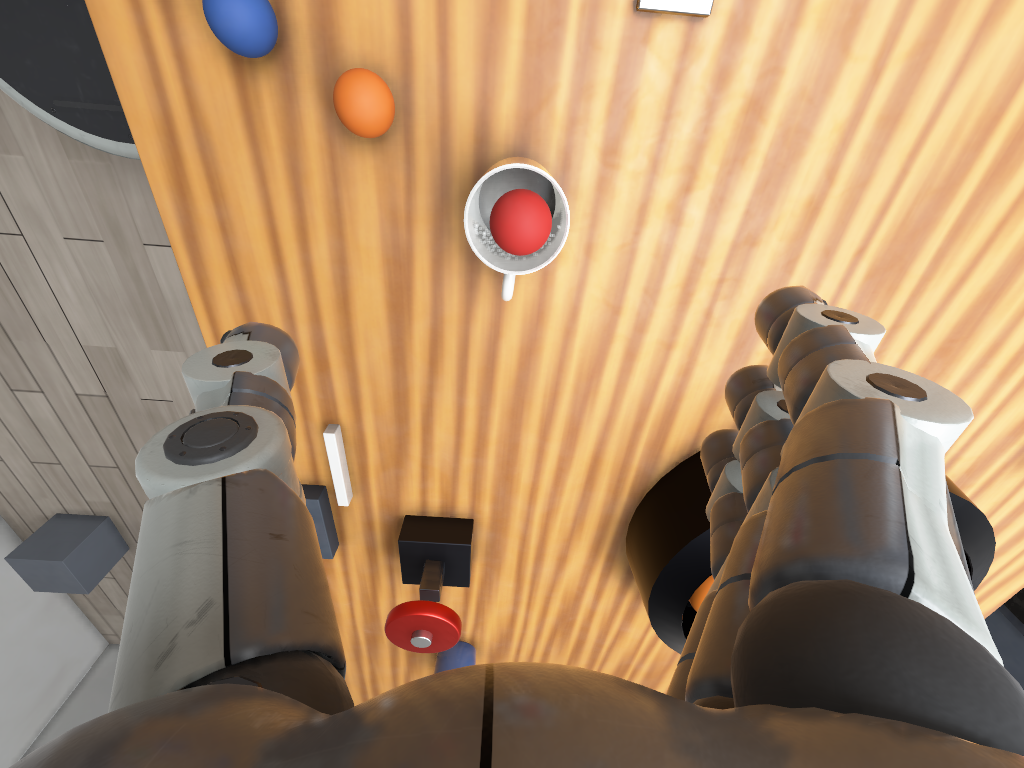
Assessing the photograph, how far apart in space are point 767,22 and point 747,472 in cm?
42.0

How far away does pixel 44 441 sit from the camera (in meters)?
1.590

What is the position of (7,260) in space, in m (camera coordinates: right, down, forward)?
(-1.460, -0.357, 1.222)

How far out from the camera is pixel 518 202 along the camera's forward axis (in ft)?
1.028

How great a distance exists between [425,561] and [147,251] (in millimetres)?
1245

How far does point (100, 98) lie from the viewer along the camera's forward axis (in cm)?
79.0

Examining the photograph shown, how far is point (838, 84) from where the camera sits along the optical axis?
1.209 ft

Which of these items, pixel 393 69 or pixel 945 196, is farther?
pixel 945 196

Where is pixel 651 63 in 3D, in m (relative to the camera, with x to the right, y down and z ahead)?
(0.120, -0.275, 0.362)

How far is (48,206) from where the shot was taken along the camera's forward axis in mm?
1141

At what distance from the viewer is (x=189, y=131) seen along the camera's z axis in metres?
0.394

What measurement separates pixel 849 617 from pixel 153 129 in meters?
0.571

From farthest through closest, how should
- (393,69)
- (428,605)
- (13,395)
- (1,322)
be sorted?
1. (13,395)
2. (1,322)
3. (428,605)
4. (393,69)

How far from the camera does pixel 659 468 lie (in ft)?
2.009

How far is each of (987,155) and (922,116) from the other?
0.270 ft

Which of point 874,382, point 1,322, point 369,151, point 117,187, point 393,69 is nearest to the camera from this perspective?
point 874,382

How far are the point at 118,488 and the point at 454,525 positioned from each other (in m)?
1.857

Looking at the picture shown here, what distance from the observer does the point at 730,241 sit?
44.1 centimetres

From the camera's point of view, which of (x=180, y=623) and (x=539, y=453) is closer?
(x=180, y=623)

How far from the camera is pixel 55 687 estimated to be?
6.895 ft

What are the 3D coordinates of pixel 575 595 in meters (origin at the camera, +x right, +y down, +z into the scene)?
(0.118, 0.393, 0.785)

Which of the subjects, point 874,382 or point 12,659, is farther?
point 12,659

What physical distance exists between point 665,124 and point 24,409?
7.277ft
